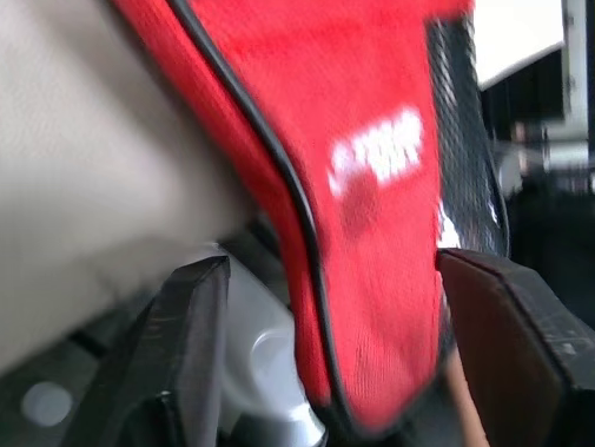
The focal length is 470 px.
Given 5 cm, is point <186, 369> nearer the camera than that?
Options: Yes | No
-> No
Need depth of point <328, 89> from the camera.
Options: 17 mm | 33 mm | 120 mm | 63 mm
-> 120 mm
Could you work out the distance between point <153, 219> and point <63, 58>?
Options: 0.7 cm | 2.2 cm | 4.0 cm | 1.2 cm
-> 4.0 cm
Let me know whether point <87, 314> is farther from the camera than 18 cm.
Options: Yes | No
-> No
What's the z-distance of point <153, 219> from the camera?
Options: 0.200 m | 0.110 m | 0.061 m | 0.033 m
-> 0.110 m
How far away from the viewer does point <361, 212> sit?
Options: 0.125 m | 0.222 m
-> 0.125 m
